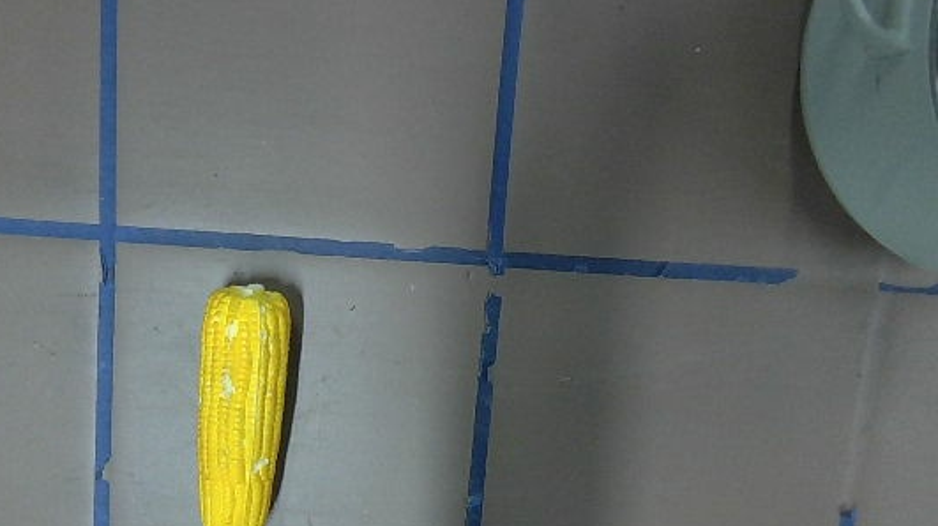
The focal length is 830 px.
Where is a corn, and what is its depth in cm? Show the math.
Position in the image: (244, 336)
Opposite edges: (198, 429), (279, 436)
Span in the image = sqrt((279 - 198)**2 + (436 - 429)**2) = 81 px
Real span ~ 4.6 cm
Distance from the camera = focal length * real span / span in the image = 830 * 4.6 / 81 = 47.1 cm
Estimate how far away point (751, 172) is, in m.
0.48
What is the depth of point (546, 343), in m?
0.50
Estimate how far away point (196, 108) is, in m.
0.48
